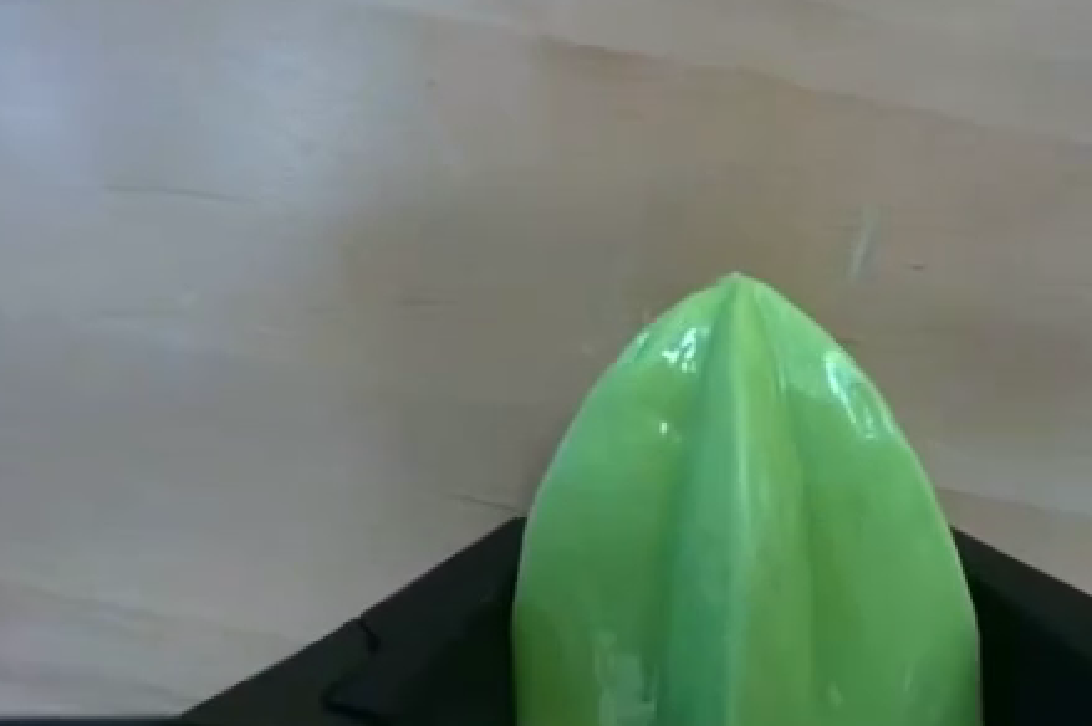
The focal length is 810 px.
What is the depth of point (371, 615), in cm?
7.5
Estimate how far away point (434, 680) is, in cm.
6.7
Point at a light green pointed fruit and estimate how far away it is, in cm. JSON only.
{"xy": [747, 627], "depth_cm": 7.7}
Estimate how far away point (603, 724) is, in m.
0.08
